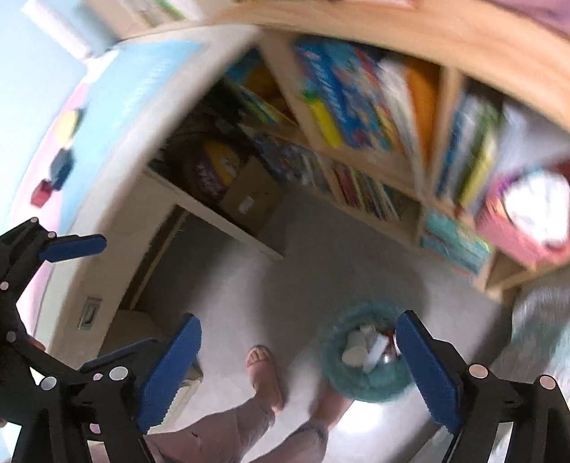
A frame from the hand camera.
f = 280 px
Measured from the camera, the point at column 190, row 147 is 801 mm away.
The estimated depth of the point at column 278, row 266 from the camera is 991 mm.
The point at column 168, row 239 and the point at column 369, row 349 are 904 mm apart.
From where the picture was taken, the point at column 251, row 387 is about 879 mm away.
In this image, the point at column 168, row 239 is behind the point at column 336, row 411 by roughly 401 mm.
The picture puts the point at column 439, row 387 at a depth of 66 mm.
